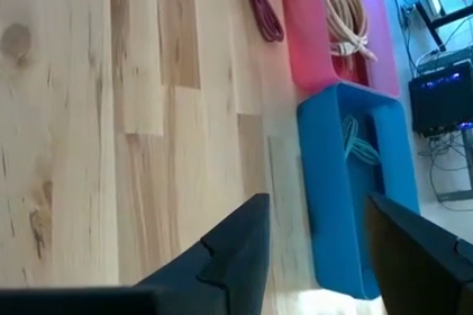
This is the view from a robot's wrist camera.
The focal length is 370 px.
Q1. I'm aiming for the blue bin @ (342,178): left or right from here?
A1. right

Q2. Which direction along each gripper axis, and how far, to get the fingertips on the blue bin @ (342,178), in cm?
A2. 5.0 right, then 12.7 down, then 28.1 forward

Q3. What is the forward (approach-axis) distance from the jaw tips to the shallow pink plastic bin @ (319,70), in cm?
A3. 35.5

